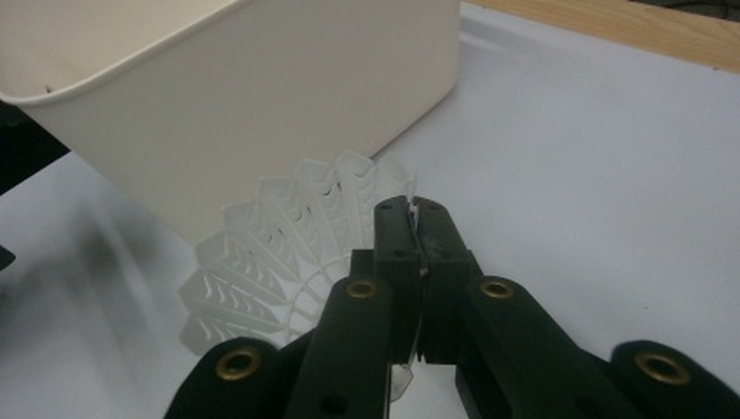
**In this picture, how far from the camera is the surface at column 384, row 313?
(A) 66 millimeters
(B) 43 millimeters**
A

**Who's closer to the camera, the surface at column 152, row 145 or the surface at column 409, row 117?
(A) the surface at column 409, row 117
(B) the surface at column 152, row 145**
B

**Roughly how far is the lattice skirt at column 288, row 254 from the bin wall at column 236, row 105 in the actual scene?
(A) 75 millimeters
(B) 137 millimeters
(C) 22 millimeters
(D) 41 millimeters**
A

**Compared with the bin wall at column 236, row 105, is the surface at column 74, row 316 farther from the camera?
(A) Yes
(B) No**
A

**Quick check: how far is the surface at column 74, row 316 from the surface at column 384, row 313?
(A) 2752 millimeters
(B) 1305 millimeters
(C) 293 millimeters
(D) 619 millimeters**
C

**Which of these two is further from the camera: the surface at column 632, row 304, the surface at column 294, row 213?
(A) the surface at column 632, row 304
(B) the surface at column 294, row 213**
A

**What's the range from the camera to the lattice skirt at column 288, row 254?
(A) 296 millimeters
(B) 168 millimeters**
B

